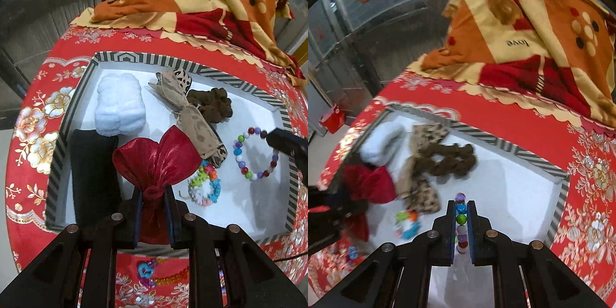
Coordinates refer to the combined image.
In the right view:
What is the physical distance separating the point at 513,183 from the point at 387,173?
0.543ft

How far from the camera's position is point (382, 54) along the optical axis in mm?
652

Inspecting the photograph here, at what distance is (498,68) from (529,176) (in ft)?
0.80

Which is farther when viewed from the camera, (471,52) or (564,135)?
(471,52)

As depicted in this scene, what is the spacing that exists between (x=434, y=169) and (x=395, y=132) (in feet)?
0.32

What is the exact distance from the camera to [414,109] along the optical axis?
234mm

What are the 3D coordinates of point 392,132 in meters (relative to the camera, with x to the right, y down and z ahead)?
(-0.109, -0.036, 0.210)

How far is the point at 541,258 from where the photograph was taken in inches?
1.80

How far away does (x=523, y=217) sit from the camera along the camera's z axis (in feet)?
0.52

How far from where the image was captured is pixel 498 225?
0.519ft

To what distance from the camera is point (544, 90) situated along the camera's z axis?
26.0cm

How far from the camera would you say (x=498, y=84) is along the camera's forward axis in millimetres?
289

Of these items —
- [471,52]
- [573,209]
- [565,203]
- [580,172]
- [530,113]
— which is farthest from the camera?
[471,52]

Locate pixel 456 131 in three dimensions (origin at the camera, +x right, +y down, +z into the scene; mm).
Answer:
(-8, -34, 220)

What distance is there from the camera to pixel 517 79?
0.28 meters

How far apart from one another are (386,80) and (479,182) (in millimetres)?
1057

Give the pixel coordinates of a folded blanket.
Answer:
(539, 47)

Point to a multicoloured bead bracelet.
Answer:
[461, 218]

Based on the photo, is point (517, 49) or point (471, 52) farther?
point (471, 52)
